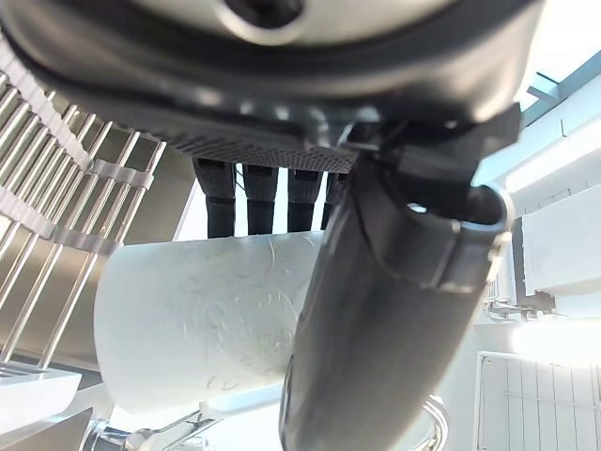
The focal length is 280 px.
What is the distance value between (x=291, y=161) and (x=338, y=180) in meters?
0.039

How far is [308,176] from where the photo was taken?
0.376 feet

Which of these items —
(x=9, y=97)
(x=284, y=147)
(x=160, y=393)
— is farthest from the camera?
(x=9, y=97)

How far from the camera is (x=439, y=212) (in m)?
0.056

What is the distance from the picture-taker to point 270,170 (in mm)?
114

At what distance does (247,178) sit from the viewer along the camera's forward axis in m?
0.117

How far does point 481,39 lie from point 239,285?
0.101m

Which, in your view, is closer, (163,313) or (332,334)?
(332,334)

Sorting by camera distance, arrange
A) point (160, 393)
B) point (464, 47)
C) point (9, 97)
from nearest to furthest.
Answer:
point (464, 47)
point (160, 393)
point (9, 97)

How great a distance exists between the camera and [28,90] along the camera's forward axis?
0.199 m

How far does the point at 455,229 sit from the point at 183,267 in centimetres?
9.9

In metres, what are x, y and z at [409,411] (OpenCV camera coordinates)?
(0.023, 0.041, 0.067)

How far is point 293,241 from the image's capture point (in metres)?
0.122

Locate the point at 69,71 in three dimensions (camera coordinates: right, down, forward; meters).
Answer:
(-0.040, -0.027, 0.047)

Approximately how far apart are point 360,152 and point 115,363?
10.6 cm

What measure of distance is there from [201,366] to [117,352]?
0.028 meters

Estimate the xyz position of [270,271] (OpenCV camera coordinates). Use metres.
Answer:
(-0.017, 0.014, 0.116)

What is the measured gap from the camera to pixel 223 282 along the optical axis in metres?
0.112

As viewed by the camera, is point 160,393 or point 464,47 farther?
point 160,393

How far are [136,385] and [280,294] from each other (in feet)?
0.192

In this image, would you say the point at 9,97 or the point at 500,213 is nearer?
the point at 500,213

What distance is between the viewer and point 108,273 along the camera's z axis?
0.107 metres

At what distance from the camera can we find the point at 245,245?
11.9cm
